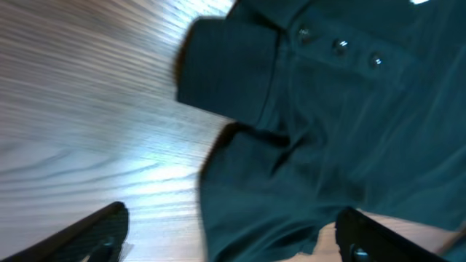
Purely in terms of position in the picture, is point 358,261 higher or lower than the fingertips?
lower
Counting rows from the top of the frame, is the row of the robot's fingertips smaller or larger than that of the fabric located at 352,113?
larger
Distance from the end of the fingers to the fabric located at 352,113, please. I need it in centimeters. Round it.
18 centimeters
